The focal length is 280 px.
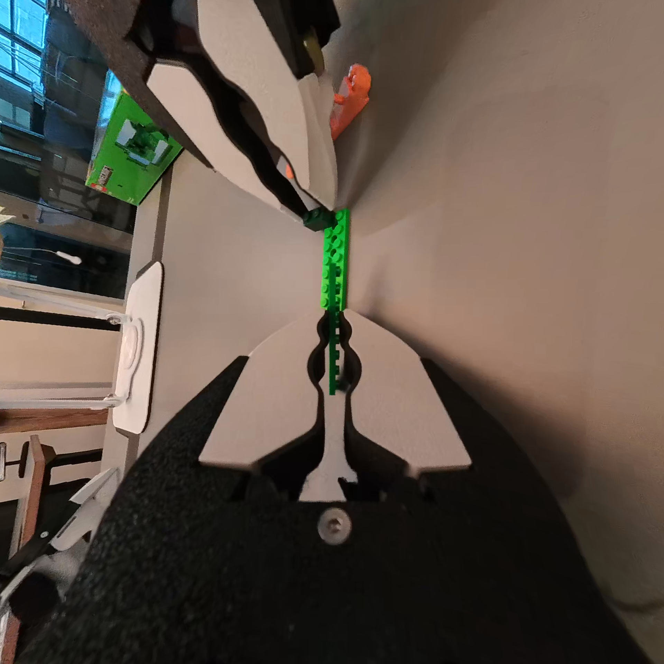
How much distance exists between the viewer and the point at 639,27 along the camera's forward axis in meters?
0.084

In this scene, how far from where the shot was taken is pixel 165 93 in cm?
12.7

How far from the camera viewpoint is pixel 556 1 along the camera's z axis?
100 millimetres

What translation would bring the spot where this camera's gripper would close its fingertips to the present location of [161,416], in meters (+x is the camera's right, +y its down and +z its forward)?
(-0.188, 0.102, 0.163)

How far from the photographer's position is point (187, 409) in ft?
0.249

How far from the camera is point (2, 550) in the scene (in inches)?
66.32

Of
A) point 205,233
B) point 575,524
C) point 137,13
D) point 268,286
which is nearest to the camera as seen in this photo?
point 575,524

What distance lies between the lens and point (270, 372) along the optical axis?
0.089 metres

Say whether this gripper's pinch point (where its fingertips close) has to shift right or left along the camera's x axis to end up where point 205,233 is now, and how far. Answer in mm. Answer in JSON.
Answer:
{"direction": "left", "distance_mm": 133}

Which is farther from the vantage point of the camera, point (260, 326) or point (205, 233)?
point (205, 233)

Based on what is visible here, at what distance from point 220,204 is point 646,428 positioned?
1.045 ft

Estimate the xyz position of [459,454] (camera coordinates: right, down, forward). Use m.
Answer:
(0.030, 0.029, 0.066)

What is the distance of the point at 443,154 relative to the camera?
122 millimetres

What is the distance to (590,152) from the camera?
8.8cm

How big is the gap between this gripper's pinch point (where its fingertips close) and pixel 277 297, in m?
0.062

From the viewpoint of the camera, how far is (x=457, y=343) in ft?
0.354

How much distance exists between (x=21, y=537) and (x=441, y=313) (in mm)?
1800

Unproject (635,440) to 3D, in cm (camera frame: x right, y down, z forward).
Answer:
(8.0, 2.9, 7.4)

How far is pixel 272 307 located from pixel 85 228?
12.817 ft

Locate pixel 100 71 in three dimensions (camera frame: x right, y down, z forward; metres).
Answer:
(-2.248, -2.531, 2.709)

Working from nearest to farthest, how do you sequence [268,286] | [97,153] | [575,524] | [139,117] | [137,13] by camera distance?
1. [575,524]
2. [137,13]
3. [268,286]
4. [139,117]
5. [97,153]

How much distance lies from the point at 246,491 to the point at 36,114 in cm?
566.4

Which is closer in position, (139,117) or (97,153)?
(139,117)

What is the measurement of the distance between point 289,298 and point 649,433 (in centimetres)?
16.3

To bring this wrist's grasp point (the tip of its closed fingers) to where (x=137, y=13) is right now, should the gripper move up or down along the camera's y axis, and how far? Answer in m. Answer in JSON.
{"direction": "up", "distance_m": 0.112}

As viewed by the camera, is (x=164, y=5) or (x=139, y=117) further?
(x=139, y=117)

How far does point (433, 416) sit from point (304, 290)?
11.7cm
